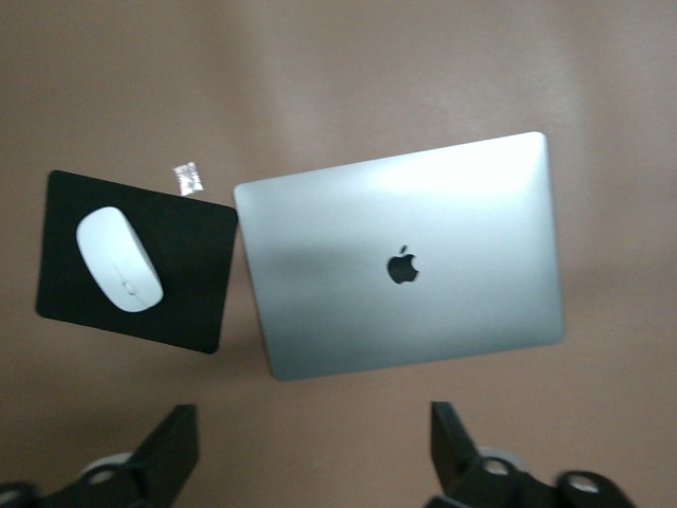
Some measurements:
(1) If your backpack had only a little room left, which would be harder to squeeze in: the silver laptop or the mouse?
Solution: The silver laptop.
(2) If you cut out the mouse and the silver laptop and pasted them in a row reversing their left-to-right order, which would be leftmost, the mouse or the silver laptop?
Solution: The silver laptop.
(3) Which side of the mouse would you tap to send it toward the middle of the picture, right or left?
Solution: Left.
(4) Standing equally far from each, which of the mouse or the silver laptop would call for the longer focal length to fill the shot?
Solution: The mouse.
